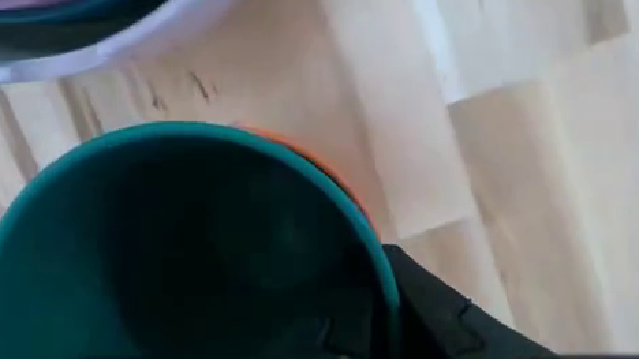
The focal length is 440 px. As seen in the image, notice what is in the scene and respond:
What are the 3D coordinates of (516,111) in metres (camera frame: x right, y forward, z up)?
(0.086, 0.190, 0.030)

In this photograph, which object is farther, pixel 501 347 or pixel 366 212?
pixel 366 212

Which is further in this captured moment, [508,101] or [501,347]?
[508,101]

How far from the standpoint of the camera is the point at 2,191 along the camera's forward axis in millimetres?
220

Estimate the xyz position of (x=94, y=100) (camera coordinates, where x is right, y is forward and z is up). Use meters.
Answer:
(-0.104, 0.211, 0.037)

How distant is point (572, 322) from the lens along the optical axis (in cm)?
19.8

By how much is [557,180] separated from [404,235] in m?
0.072

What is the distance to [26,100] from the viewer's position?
0.213 m

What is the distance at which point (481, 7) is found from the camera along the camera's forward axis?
0.187 meters

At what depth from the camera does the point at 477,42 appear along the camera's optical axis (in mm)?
190

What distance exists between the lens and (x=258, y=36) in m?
0.201

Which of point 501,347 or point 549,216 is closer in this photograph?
point 501,347

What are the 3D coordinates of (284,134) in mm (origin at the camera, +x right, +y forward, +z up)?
(-16, 206, 21)

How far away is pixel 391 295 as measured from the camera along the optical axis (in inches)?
3.11

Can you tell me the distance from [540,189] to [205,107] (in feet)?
0.511

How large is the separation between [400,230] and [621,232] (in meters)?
0.098

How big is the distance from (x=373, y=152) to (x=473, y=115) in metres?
0.047

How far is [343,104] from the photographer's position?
0.201 meters

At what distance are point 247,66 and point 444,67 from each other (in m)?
0.088

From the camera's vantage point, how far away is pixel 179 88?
207 millimetres

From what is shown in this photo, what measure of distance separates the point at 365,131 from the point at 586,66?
98 mm
